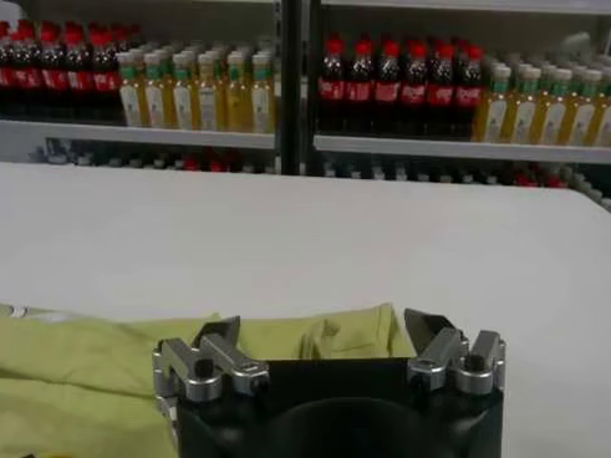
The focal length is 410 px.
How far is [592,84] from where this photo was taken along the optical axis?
101.3 centimetres

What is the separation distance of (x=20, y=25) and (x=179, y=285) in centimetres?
127.3

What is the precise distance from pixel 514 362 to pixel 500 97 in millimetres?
920

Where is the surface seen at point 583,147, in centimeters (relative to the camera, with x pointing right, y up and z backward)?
(73.0, 21.4, -106.2)

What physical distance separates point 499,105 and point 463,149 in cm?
14.1

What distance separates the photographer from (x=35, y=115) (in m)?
1.181

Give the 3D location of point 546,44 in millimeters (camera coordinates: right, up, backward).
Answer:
(751, 574, -1262)

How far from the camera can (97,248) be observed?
0.452 m

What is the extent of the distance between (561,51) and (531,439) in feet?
4.542

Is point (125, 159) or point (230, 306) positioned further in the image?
point (125, 159)

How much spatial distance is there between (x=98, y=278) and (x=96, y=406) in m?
0.160

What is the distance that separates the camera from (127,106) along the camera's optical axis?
3.737 feet

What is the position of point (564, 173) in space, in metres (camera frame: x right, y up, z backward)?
(0.805, 0.172, -1.258)

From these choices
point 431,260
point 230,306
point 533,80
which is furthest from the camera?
point 533,80

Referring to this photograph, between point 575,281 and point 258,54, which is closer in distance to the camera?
point 575,281

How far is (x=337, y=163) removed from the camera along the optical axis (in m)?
1.331

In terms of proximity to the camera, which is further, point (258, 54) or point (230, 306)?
point (258, 54)

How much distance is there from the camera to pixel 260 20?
4.245 feet

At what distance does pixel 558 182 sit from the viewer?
3.831ft

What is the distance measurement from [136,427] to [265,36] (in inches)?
50.63

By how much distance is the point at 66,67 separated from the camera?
43.85 inches

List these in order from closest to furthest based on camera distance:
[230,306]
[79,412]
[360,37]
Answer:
[79,412], [230,306], [360,37]

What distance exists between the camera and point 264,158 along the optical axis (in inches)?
53.57
